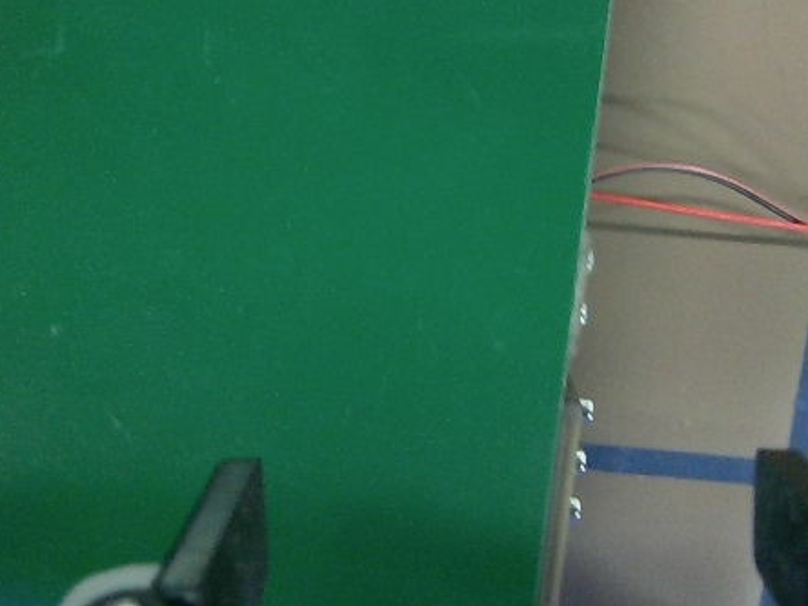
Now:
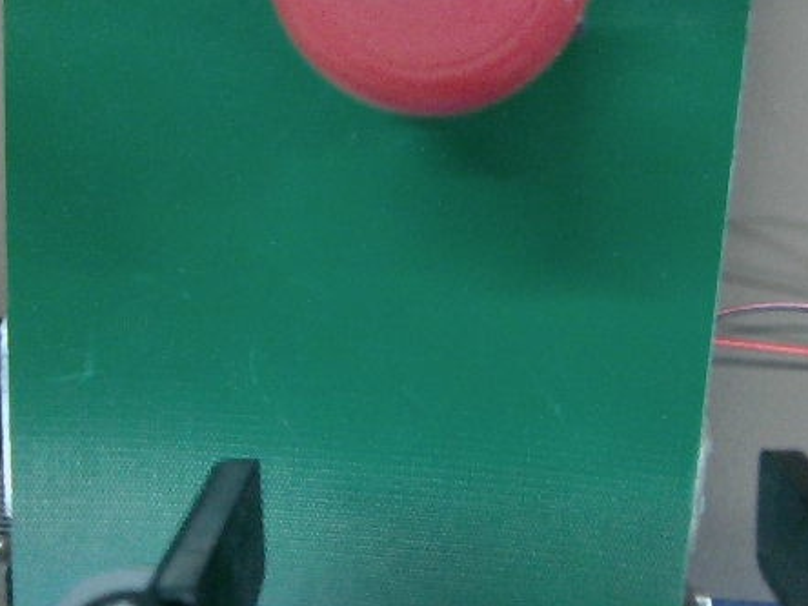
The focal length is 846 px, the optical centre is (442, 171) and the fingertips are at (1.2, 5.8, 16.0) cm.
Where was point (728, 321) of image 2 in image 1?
[615, 182]
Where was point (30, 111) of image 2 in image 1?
out of view
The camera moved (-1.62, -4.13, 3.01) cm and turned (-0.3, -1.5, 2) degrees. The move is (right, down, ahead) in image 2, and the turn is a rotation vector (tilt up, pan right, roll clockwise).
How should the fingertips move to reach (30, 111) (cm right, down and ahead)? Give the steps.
Same point in image 1: out of view, so can't triangulate
Depth by eye ≈ 17.2 cm
Right of the camera = (x − centre x) × depth / focal length = (30 − 442) × 17.2 / 846 = -8.4 cm
Down from the camera = (y − centre y) × depth / focal length = (111 − 171) × 17.2 / 846 = -1.2 cm
Offset = (right, down, depth) − fingertips = (-8.4, -1.2, 17.2) − (1.2, 5.8, 16.0) = (-9.6, -7.0, 1.2) cm
Between the fingers? no
